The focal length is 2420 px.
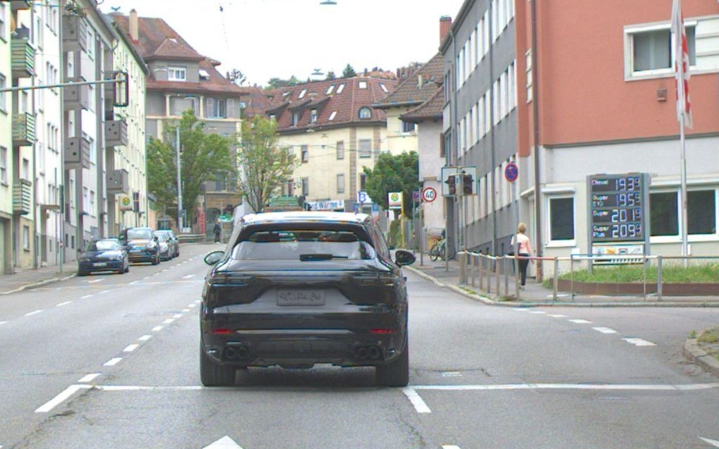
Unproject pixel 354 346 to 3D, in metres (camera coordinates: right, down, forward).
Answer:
(-0.04, 1.09, 21.62)

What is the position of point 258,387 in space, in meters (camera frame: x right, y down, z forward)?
(-0.96, 1.54, 22.95)

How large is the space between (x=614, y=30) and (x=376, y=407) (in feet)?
145

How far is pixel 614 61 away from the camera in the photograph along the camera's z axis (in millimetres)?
63855

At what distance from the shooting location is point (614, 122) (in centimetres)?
6382

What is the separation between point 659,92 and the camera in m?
62.9

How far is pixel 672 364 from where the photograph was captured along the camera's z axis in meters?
26.2

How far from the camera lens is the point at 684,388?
22978 mm

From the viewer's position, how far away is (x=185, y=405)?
20.8 meters

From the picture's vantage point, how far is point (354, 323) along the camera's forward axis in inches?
852

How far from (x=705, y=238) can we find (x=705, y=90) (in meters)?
9.04

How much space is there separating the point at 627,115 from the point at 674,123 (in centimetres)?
152

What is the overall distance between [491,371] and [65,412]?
6.94 metres

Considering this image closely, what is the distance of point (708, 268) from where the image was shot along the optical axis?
2033 inches

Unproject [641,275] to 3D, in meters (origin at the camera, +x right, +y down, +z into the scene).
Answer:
(6.07, 1.08, 52.21)

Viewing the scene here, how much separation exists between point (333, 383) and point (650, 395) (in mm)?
3293

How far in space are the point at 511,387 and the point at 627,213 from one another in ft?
108

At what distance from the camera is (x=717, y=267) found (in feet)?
168
